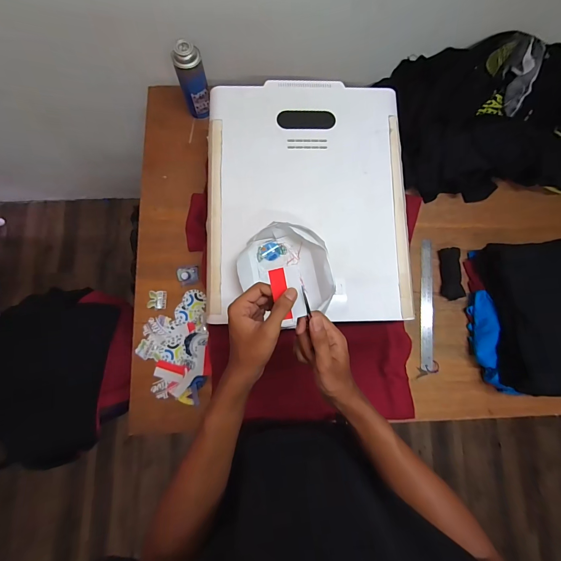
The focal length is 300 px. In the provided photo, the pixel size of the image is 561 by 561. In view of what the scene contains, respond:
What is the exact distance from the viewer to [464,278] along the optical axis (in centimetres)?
75.3

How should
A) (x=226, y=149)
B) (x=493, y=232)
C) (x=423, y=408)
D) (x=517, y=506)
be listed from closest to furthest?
(x=226, y=149)
(x=423, y=408)
(x=493, y=232)
(x=517, y=506)

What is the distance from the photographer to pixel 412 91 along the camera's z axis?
2.575 feet

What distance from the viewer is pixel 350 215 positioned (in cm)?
61.2

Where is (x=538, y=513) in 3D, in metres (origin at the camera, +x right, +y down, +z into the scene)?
(1.217, 1.098, 1.422)

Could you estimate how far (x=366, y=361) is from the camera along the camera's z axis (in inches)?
27.60

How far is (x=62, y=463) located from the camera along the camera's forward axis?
1293 millimetres

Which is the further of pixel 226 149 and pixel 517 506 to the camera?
pixel 517 506

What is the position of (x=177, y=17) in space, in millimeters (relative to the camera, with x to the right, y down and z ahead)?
(-239, -611, 701)

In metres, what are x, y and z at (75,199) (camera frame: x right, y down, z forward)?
(-1.057, -0.421, 1.561)

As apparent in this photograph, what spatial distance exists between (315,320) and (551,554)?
199.3cm

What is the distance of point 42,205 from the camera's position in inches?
61.09

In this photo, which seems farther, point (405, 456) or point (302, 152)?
point (302, 152)

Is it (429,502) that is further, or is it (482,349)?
(482,349)

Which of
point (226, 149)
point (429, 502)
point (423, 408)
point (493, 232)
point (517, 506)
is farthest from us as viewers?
point (517, 506)

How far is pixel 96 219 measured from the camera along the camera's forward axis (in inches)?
60.65

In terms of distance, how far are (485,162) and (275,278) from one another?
673 millimetres

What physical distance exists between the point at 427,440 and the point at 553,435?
23.36 inches

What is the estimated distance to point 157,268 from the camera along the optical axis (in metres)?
0.72

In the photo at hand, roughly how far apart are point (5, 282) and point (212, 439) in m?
1.67

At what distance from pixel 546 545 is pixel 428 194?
5.924ft

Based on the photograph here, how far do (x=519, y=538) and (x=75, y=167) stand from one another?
2.71m

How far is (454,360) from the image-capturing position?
0.74 metres
